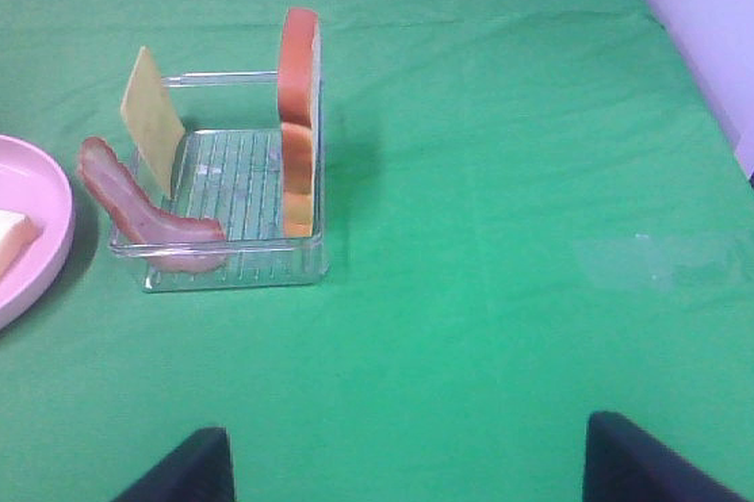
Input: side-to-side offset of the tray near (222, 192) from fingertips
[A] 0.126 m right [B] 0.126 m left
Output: B
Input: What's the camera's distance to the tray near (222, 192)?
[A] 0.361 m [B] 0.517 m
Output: B
